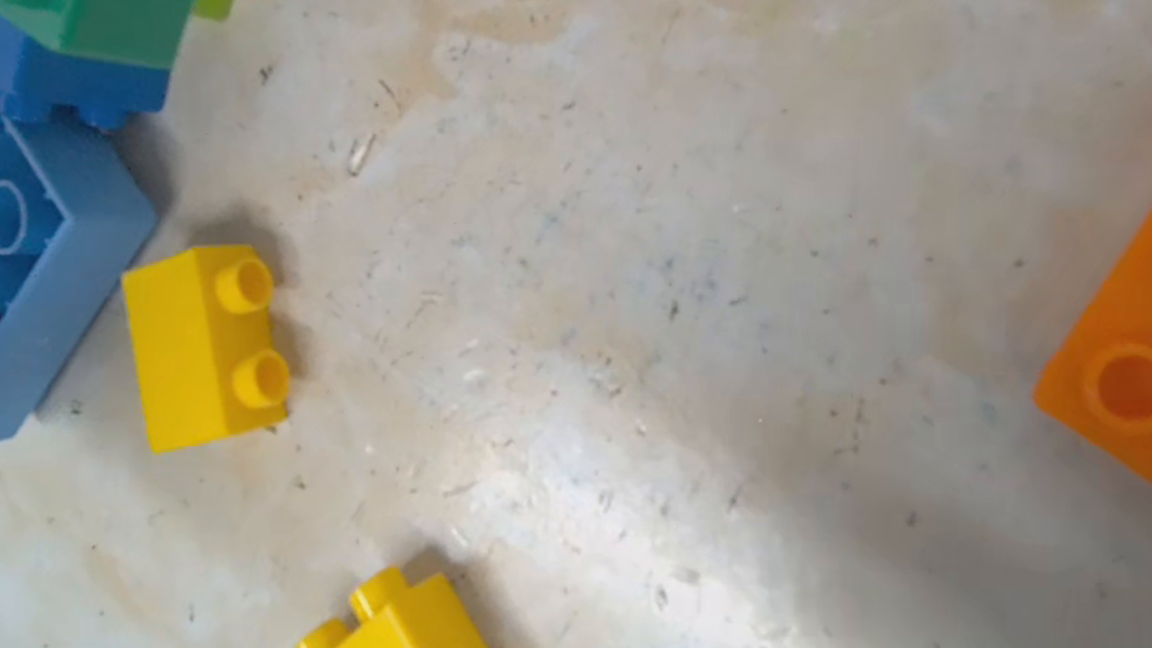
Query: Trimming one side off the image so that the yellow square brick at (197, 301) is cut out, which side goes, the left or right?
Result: Left
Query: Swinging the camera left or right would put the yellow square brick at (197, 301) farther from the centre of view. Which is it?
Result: Right
